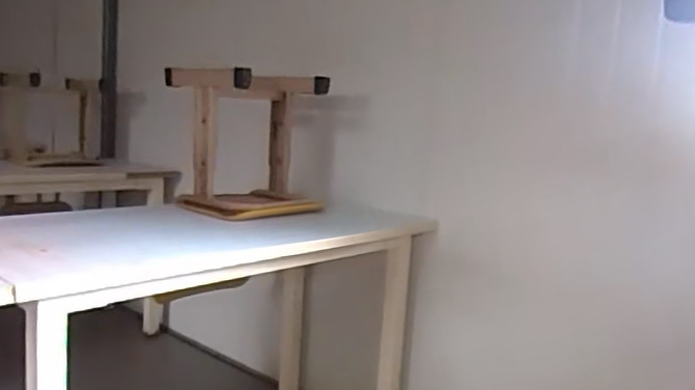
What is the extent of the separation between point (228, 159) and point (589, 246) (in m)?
1.184

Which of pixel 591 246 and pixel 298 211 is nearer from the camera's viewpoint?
pixel 298 211

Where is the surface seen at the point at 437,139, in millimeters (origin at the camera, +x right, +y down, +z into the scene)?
(295, -183, 2059)

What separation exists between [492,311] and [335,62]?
99.0 centimetres

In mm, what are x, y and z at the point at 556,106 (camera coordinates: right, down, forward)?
(628, -267, 1881)

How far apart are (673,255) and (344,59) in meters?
1.170

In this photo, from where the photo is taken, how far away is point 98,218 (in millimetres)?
1595

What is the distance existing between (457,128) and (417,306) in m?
0.648

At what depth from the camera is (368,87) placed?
201.2 centimetres

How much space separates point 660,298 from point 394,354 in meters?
0.836

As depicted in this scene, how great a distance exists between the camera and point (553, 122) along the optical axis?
1.914 meters

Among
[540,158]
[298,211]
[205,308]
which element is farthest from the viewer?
[205,308]

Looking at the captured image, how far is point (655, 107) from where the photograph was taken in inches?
68.73

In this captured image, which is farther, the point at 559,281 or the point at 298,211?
the point at 559,281

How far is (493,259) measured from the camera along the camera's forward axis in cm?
213.1

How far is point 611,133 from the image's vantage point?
1.849 metres

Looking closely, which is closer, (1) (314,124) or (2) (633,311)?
(2) (633,311)

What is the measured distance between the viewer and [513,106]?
75.69 inches

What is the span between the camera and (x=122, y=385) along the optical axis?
89.34 inches

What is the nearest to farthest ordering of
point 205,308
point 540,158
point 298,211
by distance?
point 298,211
point 540,158
point 205,308

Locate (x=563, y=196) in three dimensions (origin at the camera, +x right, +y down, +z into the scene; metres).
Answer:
(0.692, 0.005, 2.001)

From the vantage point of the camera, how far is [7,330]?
1.409m

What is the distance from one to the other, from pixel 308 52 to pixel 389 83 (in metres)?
0.307
